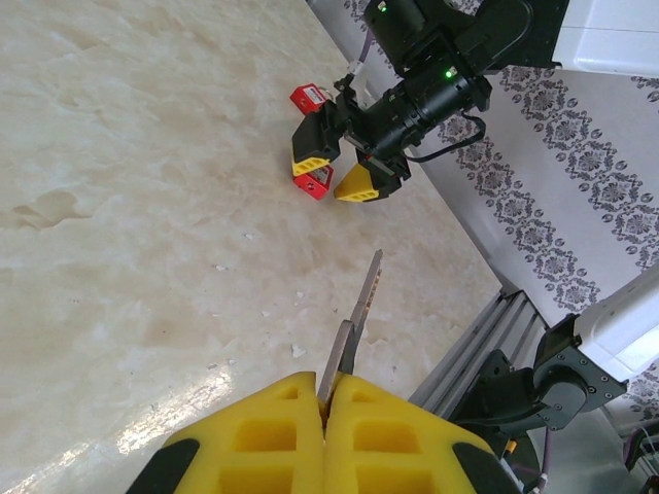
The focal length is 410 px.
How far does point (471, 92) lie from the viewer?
35.5cm

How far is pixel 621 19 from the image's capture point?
0.928ft

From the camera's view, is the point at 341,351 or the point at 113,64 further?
the point at 113,64

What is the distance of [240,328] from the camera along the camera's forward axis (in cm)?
32.8

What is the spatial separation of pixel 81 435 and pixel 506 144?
702 millimetres

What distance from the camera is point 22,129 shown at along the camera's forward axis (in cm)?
29.6

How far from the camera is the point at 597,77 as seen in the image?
58.8 cm

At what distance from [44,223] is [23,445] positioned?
13.9cm

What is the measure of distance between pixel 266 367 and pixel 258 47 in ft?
1.52

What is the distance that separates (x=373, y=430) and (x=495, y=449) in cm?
43.6

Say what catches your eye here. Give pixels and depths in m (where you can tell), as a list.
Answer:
- tiny silver-bladed key (358, 304)
- loose red padlock (307, 98): 0.550 m

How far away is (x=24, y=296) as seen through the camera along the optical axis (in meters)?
0.24

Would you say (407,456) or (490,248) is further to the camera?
(490,248)

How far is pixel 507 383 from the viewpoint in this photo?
442 mm

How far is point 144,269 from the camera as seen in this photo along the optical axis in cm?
30.2

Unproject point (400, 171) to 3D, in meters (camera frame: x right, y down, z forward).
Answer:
(0.083, -0.084, 0.433)

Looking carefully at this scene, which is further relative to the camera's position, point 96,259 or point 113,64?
point 113,64

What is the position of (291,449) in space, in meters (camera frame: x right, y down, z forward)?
(-0.005, 0.036, 0.072)
